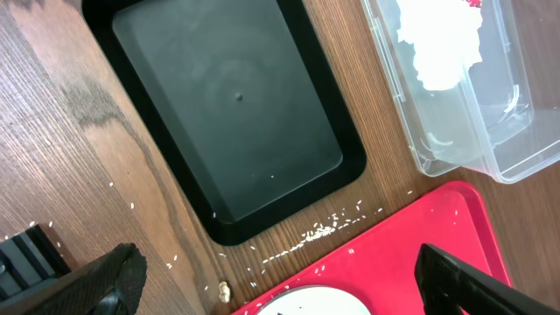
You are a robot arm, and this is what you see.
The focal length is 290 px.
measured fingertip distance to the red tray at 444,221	0.38 m
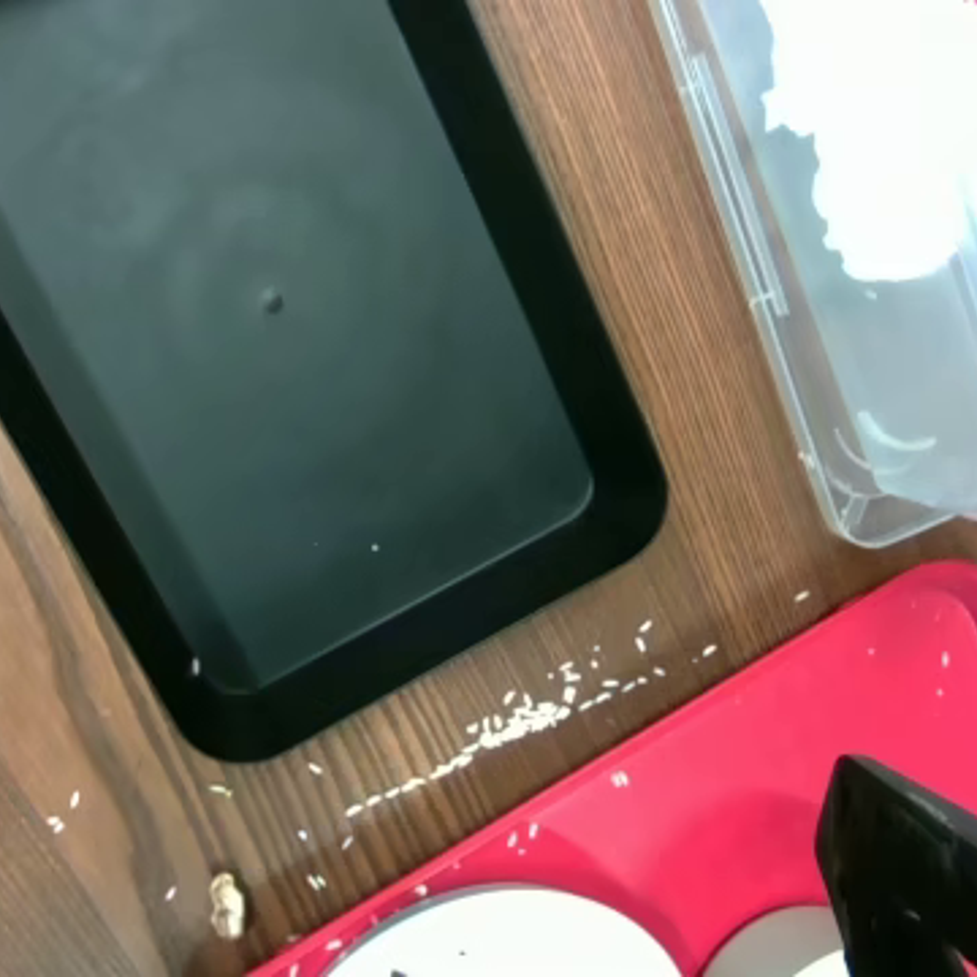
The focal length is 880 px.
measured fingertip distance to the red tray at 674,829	0.32 m
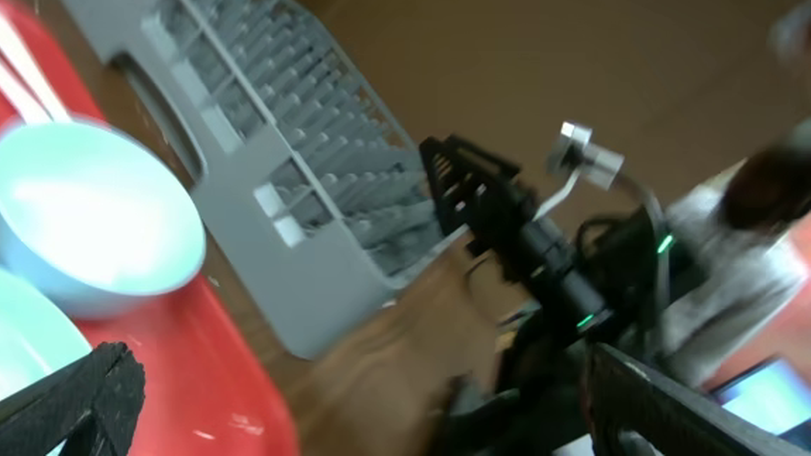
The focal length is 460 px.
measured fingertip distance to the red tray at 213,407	0.22 m
